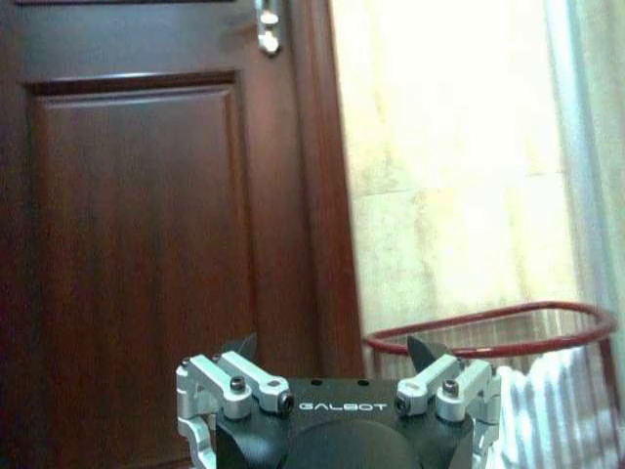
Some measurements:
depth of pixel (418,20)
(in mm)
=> 683mm
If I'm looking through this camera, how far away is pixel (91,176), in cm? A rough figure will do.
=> 66cm
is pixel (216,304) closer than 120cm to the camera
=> yes
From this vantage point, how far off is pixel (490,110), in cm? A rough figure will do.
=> 69cm
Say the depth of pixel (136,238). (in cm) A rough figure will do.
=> 66cm
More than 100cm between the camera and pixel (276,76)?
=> no
